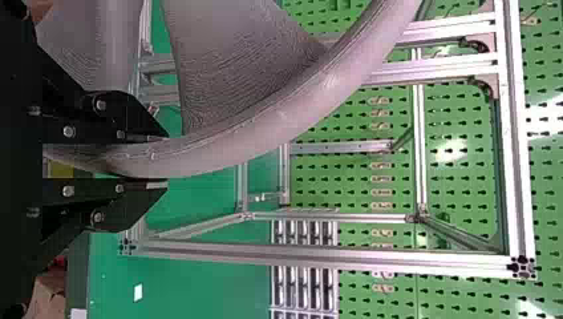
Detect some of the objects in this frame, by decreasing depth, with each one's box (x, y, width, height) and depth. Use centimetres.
- green metal pegboard: [283, 0, 280, 319], 103.7 cm
- silver metal rack: [271, 219, 68, 100], 96.8 cm
- aluminum frame: [122, 0, 414, 279], 26.7 cm

